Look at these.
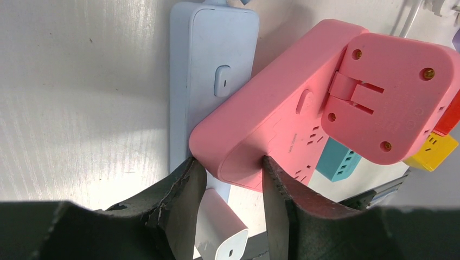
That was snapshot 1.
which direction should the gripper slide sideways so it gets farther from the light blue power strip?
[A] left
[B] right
[A]

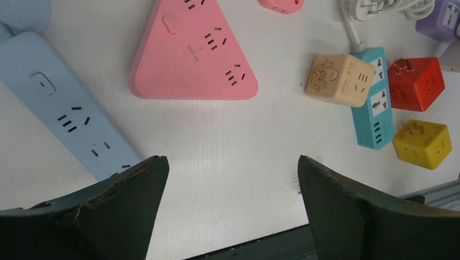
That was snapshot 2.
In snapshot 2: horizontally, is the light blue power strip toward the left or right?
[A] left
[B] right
[A]

